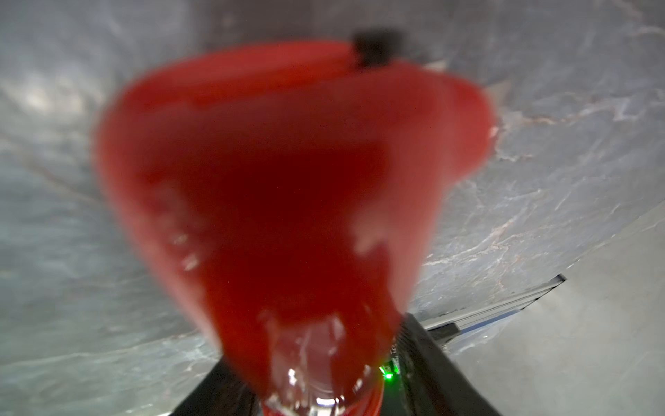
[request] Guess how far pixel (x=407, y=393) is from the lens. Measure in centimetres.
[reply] Pixel (x=407, y=393) sits about 6.5 centimetres away.
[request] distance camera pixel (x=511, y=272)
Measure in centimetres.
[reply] Approximately 19.4 centimetres.
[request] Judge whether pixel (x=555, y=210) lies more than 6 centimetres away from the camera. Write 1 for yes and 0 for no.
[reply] 1
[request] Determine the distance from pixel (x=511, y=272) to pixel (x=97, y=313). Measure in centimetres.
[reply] My estimate is 25.1 centimetres.
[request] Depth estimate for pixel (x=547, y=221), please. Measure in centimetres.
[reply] The camera is 14.0 centimetres from pixel (x=547, y=221).
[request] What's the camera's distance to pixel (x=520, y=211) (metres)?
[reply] 0.113 metres.
